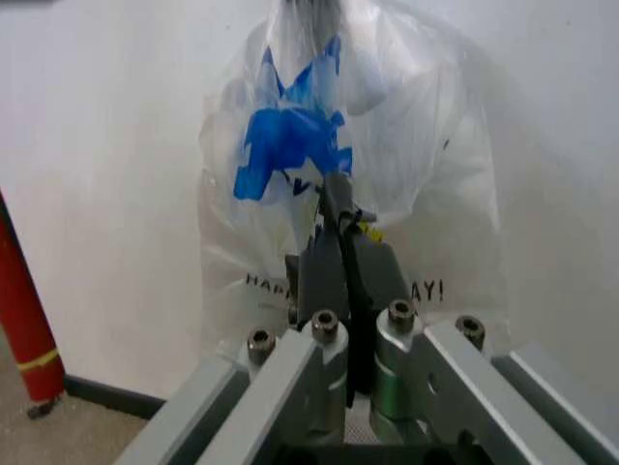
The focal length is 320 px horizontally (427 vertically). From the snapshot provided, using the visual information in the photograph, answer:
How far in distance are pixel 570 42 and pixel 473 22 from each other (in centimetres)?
8.6

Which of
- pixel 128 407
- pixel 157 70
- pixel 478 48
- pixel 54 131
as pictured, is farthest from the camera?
pixel 128 407

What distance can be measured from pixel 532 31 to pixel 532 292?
0.210 metres

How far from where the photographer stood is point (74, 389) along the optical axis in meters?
0.798

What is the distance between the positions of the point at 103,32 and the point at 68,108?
0.475ft

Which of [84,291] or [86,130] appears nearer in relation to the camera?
[86,130]

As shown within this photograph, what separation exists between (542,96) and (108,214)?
0.668 m

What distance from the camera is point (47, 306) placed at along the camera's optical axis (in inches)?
29.68

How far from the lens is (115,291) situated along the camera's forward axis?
636 millimetres

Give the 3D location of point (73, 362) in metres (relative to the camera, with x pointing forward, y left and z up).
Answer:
(0.776, 0.580, -0.236)

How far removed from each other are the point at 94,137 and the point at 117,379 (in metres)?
0.421

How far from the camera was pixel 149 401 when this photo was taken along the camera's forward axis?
2.251ft

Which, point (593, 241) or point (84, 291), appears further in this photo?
point (84, 291)

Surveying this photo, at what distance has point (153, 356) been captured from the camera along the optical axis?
646mm

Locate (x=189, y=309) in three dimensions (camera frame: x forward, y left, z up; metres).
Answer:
(0.570, 0.213, -0.100)

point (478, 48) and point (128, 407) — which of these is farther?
point (128, 407)

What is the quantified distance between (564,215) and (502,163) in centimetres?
7.5

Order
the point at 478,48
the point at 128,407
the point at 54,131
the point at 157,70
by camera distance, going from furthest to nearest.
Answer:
1. the point at 128,407
2. the point at 54,131
3. the point at 157,70
4. the point at 478,48

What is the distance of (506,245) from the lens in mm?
358

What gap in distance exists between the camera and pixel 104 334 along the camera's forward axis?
693 mm

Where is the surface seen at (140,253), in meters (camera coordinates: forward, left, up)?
(0.578, 0.306, -0.024)

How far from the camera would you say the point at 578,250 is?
0.333 meters

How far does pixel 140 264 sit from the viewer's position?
1.925ft
